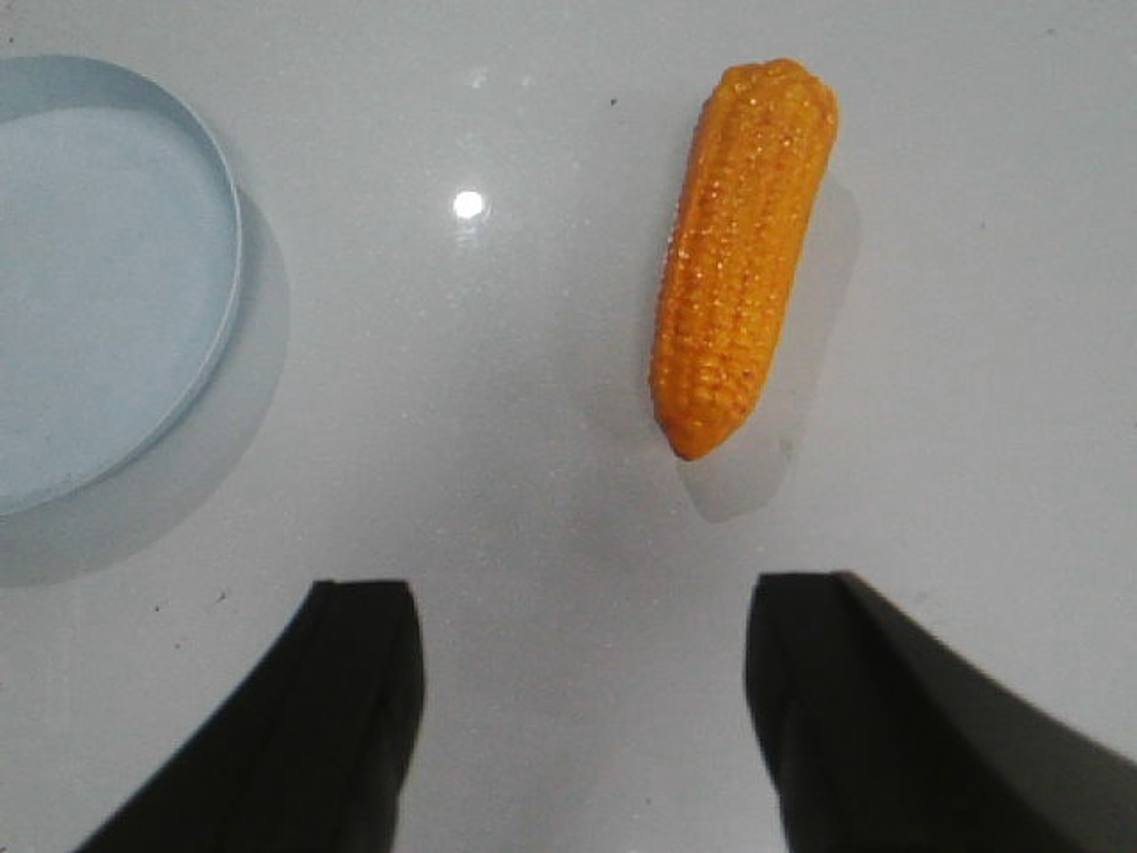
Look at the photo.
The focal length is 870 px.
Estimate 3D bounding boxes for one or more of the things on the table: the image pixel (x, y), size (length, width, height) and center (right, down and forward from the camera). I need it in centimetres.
- orange corn cob: [764, 137], [13.0, 4.2, 4.3], [5.4, -5.3, 29.3] cm

